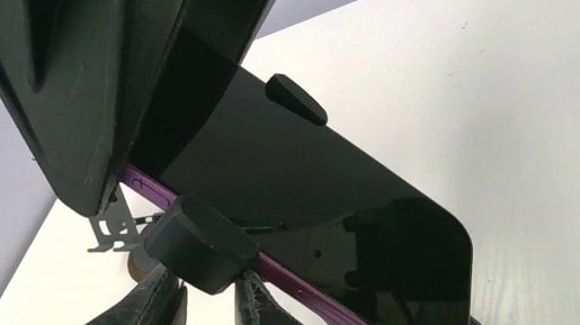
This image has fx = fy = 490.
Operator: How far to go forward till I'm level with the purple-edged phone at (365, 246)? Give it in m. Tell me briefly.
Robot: Estimated 0.006 m.
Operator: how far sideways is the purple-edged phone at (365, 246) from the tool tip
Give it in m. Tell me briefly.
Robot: That's 0.048 m right.
